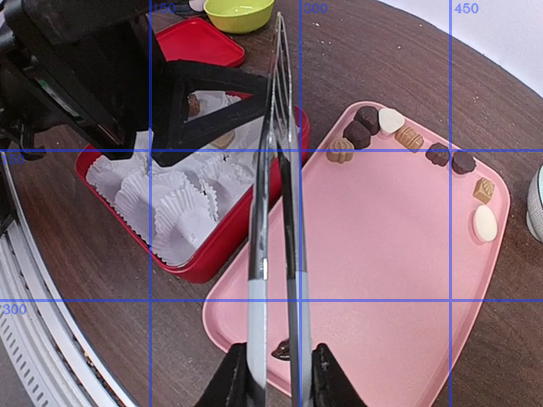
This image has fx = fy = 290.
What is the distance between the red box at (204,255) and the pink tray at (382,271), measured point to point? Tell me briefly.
Around 0.156 meters.

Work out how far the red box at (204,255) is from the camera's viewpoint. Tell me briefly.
0.213 meters from the camera.

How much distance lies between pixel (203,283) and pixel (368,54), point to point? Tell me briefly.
About 0.377 meters.

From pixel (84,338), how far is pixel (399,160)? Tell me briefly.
About 0.387 meters, straight-line.

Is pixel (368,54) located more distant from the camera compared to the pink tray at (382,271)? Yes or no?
Yes

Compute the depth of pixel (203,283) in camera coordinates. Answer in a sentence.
It's roughly 0.253 meters from the lens.

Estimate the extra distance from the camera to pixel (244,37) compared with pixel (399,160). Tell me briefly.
About 0.112 meters further away.

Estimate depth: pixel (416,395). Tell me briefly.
Approximately 0.193 meters.

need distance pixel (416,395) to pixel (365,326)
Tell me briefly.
approx 0.085 meters

